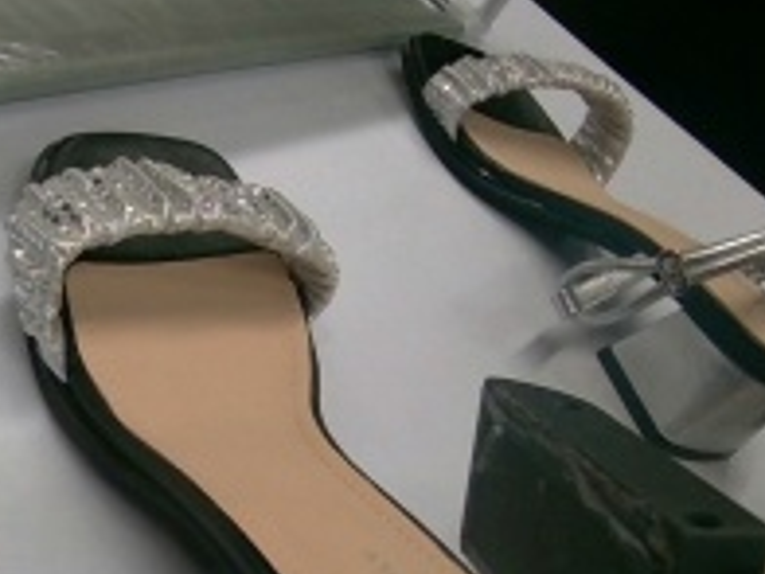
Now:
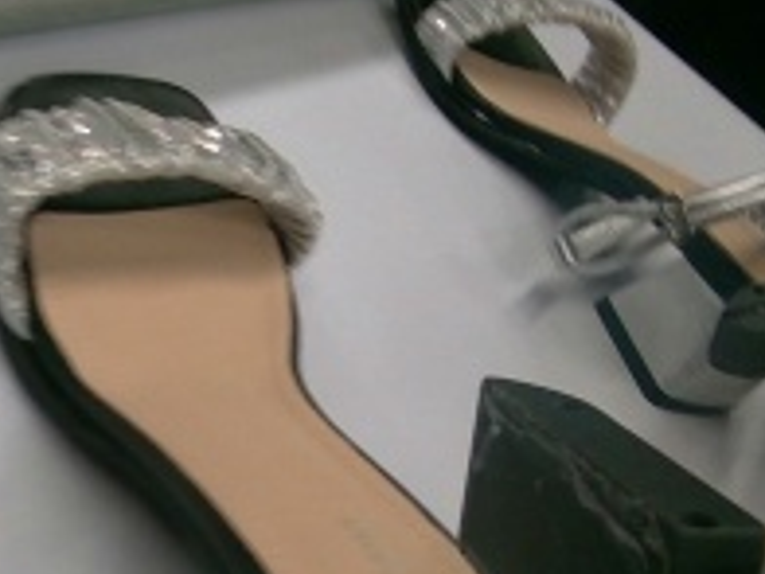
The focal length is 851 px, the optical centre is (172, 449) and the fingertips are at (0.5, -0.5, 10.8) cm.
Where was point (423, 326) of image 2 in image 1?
[434, 372]
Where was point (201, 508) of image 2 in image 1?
[230, 539]
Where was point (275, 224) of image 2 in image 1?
[295, 275]
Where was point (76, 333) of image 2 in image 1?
[110, 376]
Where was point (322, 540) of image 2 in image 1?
[346, 573]
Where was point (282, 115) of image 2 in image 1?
[299, 172]
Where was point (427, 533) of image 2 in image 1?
[446, 567]
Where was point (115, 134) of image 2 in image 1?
[149, 191]
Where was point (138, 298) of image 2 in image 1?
[168, 344]
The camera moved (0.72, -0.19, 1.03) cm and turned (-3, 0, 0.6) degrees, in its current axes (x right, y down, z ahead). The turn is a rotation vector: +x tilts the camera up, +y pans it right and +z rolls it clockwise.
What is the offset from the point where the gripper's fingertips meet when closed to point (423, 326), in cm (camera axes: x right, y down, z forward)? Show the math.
Match in image 1: (434, 372)
Lens distortion: small
Without the rotation = (434, 372) rotated by (3, 0, -0.6) degrees = (435, 324)
Disparity in x = 435 - 423 = 12 px
Pixels from centre = 435 - 172 = 263 px
Depth = (focal length × move right - pixels from centre × move ahead) / disparity = (851 × 0.72 - 263 × 1.03) / 12 = (612.72 - 270.89) / 12 = 341.83 / 12 = 28.5 cm
Right of the camera = (x - centre x) × depth / focal length = (423 - 172) × 28.5 / 851 = 8.4 cm
Down from the camera = (y - centre y) × depth / focal length = (326 - 449) × 28.5 / 851 = -4.1 cm
Offset = (right, down, depth) - fingertips = (8.4, -4.1, 28.5) - (0.5, -0.5, 10.8) = (7.9, -3.6, 17.7) cm
If I closed now, would that point be between the fingertips? no
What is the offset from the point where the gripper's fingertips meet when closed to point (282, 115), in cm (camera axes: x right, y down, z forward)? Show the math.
Match in image 1: (299, 172)
Lens distortion: small
Without the rotation = (299, 172) rotated by (3, 0, -0.6) degrees = (298, 120)
Disparity in x = 298 - 282 = 16 px
Pixels from centre = 298 - 172 = 126 px
Depth = (focal length × move right - pixels from centre × move ahead) / disparity = (851 × 0.72 - 126 × 1.03) / 16 = (612.72 - 129.78) / 16 = 482.94 / 16 = 30.2 cm
Right of the camera = (x - centre x) × depth / focal length = (282 - 172) × 30.2 / 851 = 3.9 cm
Down from the camera = (y - centre y) × depth / focal length = (115 - 449) × 30.2 / 851 = -11.9 cm
Offset = (right, down, depth) - fingertips = (3.9, -11.9, 30.2) - (0.5, -0.5, 10.8) = (3.4, -11.4, 19.4) cm
If I closed now, would that point be between the fingertips? no
